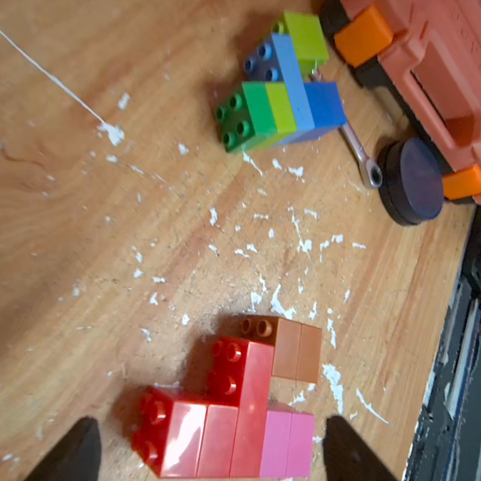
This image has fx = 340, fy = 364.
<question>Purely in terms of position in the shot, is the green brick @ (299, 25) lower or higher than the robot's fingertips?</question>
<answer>Higher</answer>
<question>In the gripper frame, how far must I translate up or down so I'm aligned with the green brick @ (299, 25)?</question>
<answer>4.3 inches up</answer>
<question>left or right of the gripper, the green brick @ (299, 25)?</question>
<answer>Right</answer>
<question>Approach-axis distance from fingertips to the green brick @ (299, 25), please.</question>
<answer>7.4 inches</answer>
